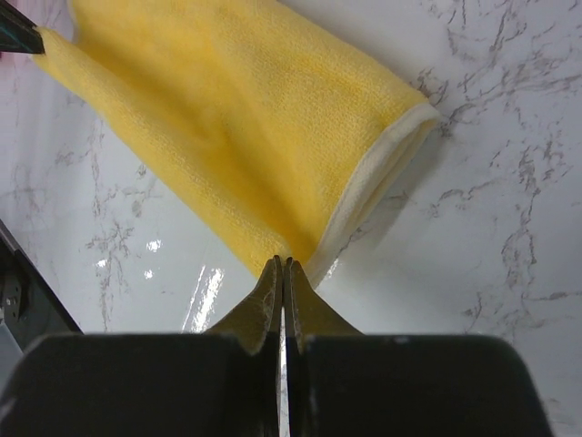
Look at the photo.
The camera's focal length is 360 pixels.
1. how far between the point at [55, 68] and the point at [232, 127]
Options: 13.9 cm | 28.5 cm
13.9 cm
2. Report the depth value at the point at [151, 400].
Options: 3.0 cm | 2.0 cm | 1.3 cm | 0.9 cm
3.0 cm
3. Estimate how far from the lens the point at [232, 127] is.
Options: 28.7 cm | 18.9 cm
18.9 cm
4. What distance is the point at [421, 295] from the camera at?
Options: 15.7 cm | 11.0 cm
15.7 cm
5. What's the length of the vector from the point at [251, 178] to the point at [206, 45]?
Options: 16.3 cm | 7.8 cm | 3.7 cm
7.8 cm
